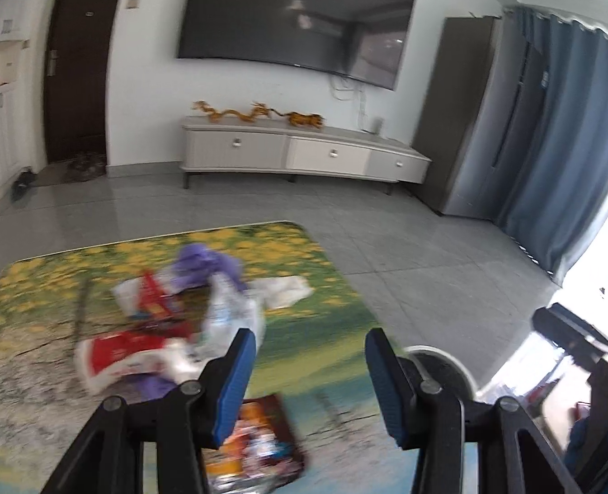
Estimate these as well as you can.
What's the range from the camera to point (204, 182)? (Unit: m) Format: JSON
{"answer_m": 1.70}
What's the range from the camera to point (178, 259)? (Unit: m) Format: JSON
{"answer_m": 0.30}
What's the range from the camera to point (401, 52)? (Unit: m) Format: JSON
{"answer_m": 1.62}
